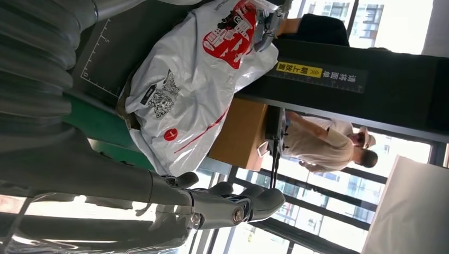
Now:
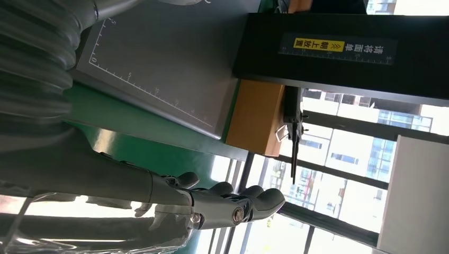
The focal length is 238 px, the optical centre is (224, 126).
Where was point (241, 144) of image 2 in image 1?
[224, 158]
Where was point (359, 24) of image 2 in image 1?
[337, 54]
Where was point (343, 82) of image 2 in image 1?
[319, 105]
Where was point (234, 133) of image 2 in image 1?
[217, 147]
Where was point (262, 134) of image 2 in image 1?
[244, 149]
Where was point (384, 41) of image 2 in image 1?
[357, 71]
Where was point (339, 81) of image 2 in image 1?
[316, 104]
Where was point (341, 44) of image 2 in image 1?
[319, 70]
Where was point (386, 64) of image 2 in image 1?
[358, 92]
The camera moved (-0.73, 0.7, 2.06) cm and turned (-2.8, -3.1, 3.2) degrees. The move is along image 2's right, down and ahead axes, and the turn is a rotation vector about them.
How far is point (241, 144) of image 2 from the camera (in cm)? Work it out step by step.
Match in image 1: (224, 158)
Lens distortion: small
Corrected for the turn = (224, 158) rotated by (2.8, 3.1, -3.2) degrees = (238, 146)
Disparity in x = 238 - 241 = -3 px, too small to triangulate
Estimated depth: about 64.1 cm
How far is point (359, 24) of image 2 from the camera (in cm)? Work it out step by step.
Match in image 1: (337, 54)
Lens distortion: small
Corrected for the turn = (337, 54) rotated by (2.8, 3.1, -3.2) degrees = (351, 32)
Disparity in x = 351 - 359 = -8 px, too small to triangulate
Estimated depth: about 42.0 cm
